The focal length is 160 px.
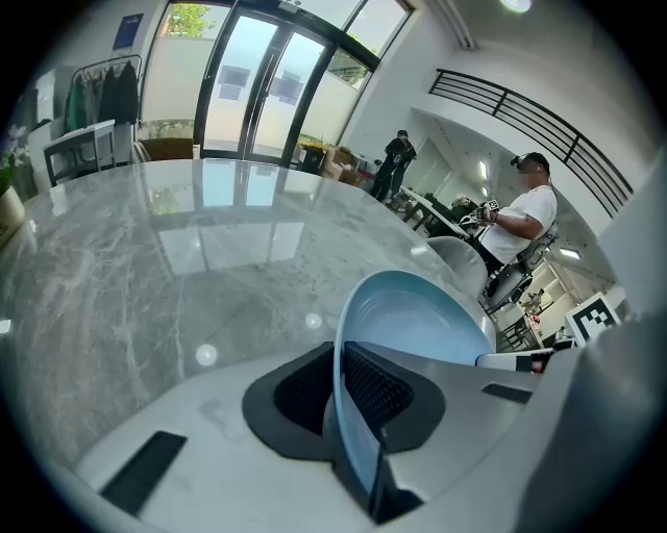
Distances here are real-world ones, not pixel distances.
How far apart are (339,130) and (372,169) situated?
1.040 metres

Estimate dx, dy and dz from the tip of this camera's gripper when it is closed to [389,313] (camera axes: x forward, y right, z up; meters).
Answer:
(0.043, 0.046, 0.005)

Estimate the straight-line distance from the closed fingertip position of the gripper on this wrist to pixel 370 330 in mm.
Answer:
40

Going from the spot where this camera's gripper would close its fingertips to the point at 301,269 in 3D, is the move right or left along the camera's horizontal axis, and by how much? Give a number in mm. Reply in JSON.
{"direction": "left", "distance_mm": 46}

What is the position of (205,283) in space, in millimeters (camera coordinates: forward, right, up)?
(112, -112, -15)

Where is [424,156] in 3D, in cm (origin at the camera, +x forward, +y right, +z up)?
(377.0, 262.5, 328.5)

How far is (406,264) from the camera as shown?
0.280 meters

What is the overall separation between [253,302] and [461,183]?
21.275ft

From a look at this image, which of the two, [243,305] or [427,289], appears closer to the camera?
[243,305]

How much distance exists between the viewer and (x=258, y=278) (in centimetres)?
14.0

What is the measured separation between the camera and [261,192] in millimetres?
251

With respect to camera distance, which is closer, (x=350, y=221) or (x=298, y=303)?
(x=298, y=303)

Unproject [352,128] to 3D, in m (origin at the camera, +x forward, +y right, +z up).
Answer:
(2.374, 0.305, 2.581)

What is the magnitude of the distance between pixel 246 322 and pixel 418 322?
170 mm

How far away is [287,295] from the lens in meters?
0.141

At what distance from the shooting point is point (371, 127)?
8.075 feet

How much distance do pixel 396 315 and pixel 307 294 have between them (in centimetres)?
9.4

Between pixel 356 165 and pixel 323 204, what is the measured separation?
285.9 centimetres

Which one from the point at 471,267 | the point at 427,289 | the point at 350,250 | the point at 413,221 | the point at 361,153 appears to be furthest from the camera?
the point at 413,221

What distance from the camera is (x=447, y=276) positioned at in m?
0.337

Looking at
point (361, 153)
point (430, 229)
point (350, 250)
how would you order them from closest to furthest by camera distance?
point (350, 250) < point (430, 229) < point (361, 153)

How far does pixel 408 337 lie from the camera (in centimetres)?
15.0

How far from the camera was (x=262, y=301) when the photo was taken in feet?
0.413

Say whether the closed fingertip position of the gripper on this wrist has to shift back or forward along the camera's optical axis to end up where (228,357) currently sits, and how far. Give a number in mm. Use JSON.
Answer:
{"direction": "back", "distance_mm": 24}

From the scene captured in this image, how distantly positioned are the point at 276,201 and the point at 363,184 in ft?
9.396

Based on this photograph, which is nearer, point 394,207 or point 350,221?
point 350,221

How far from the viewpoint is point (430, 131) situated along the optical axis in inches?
121.19
